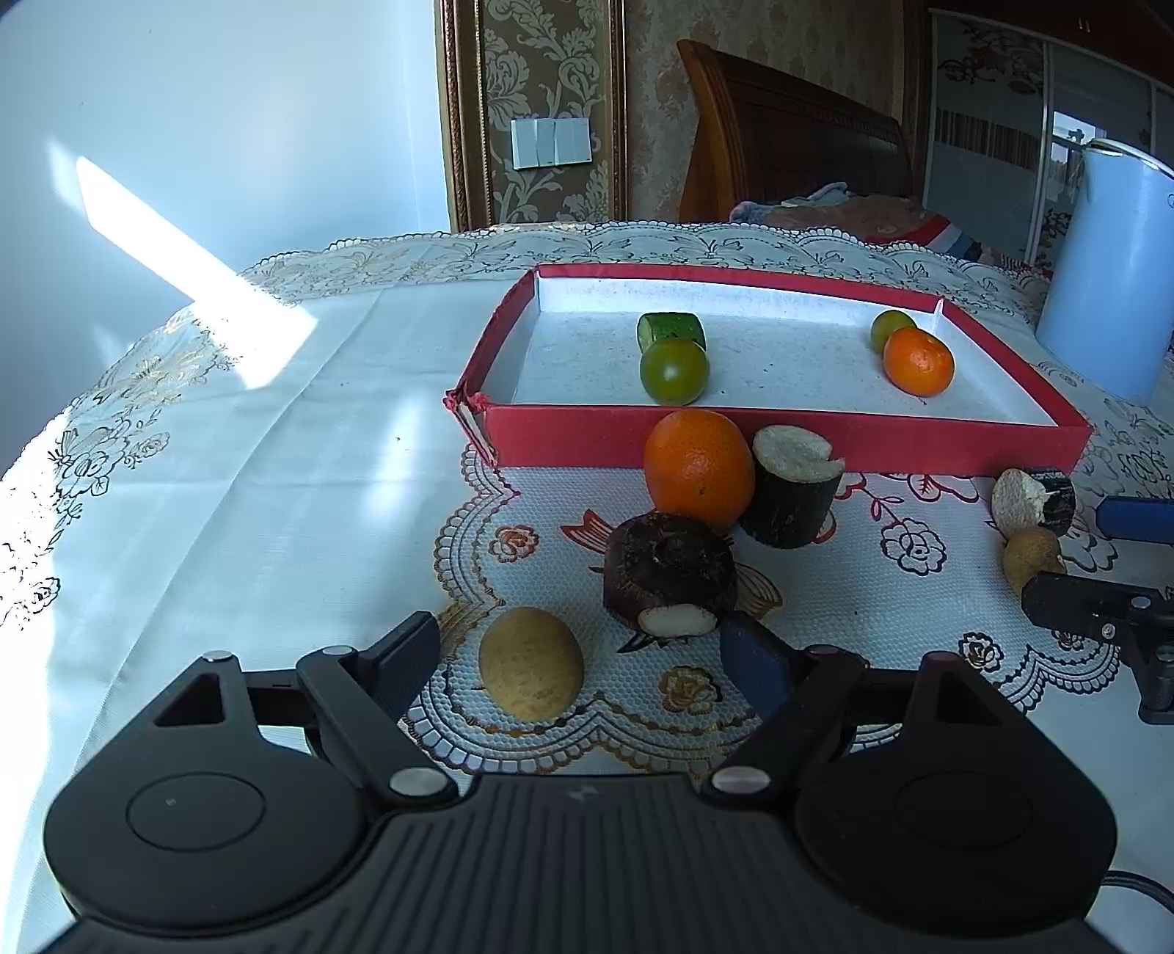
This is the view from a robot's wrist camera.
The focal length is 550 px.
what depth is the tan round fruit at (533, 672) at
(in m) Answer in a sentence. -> The tan round fruit at (533, 672) is at a depth of 0.131 m.
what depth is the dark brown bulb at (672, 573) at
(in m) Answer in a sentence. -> The dark brown bulb at (672, 573) is at a depth of 0.156 m.
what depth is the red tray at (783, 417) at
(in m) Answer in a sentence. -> The red tray at (783, 417) is at a depth of 0.197 m.
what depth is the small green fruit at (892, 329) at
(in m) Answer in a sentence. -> The small green fruit at (892, 329) is at a depth of 0.293 m.
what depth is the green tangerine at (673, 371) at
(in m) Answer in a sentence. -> The green tangerine at (673, 371) is at a depth of 0.246 m.
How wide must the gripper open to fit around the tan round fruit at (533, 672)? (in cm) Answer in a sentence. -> A gripper closing on the tan round fruit at (533, 672) needs an opening of about 2.7 cm.
